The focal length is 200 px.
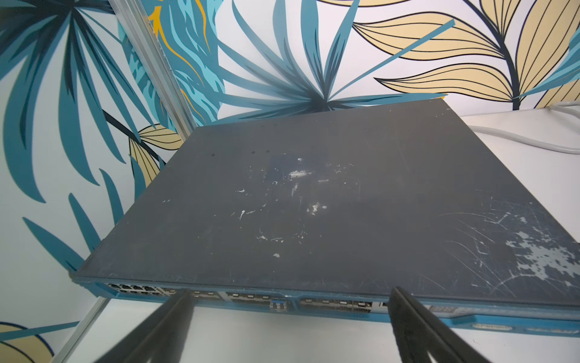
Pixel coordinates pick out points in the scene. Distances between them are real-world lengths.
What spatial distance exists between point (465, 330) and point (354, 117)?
26.5cm

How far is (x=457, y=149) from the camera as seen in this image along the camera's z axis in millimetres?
235

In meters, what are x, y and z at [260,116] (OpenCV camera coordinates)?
(-0.063, -0.132, 0.447)

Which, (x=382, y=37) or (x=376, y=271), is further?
(x=382, y=37)

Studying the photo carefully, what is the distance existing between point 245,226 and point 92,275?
0.158m

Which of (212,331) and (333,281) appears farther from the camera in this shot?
(212,331)

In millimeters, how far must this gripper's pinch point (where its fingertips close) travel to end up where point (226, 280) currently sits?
102

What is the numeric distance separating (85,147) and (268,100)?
0.303 metres

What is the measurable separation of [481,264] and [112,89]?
1.631 ft

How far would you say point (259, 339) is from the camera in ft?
0.582

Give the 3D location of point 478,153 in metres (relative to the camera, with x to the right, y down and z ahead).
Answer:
(0.210, -0.028, 0.225)

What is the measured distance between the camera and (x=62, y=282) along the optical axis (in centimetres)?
25.0

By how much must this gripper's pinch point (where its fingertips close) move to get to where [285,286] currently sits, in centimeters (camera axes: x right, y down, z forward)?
(-0.3, 3.0, 6.8)

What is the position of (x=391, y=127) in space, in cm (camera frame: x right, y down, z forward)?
(14.5, -7.1, 28.9)

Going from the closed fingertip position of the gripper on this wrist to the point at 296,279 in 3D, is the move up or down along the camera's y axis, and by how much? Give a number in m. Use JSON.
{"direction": "down", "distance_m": 0.025}

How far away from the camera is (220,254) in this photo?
0.195 m

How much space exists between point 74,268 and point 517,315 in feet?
1.478

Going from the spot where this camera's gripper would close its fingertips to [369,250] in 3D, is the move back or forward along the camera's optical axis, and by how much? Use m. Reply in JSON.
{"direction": "forward", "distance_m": 0.076}

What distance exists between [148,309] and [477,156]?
386mm

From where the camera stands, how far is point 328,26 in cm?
33.9

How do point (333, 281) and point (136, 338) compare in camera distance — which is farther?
point (333, 281)

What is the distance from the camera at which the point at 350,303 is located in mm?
163

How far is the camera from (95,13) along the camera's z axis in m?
0.305

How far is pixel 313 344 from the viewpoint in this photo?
0.551ft

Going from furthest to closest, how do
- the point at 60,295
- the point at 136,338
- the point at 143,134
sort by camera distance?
the point at 143,134
the point at 60,295
the point at 136,338

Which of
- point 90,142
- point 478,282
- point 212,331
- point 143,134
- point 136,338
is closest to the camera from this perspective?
point 136,338

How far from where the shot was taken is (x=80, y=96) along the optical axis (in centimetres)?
28.0
